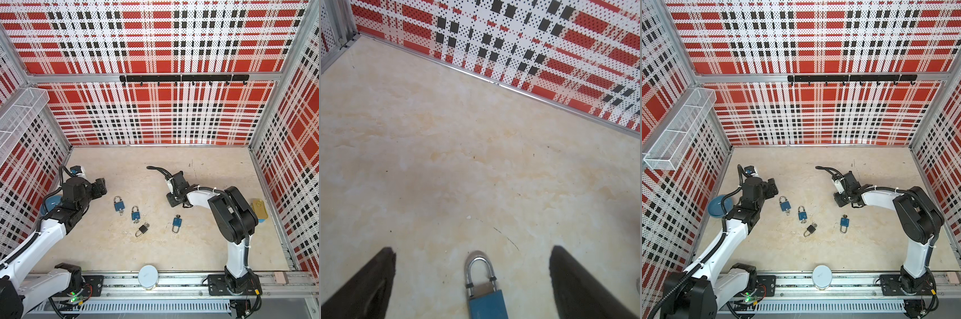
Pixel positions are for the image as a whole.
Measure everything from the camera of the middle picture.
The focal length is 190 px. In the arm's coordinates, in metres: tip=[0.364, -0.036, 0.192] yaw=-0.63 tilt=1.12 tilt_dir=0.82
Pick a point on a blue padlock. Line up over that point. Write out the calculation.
Blue padlock: pixel (486, 301)
Going straight down, the gripper lands at: (433, 286)
Error right in the image ≈ 0.064 m
Error up in the image ≈ -0.014 m
Image right, in the arm's axes = (cos(yaw), sin(yaw)) = (cos(-0.63), sin(-0.63)) = (0.808, -0.589)
Image up, in the arm's axes = (-sin(yaw), cos(yaw)) = (0.589, 0.808)
Move = error right × image right + error up × image up = 0.064 × (0.808, -0.589) + (-0.014) × (0.589, 0.808) = (0.043, -0.049) m
Goal = tip + move = (0.364, -0.036) + (0.043, -0.049) = (0.407, -0.085) m
Distance to move = √(0.043² + (-0.049)²) = 0.065 m
Already lined up (within 0.02 m)? 0.065 ≥ 0.02, so no
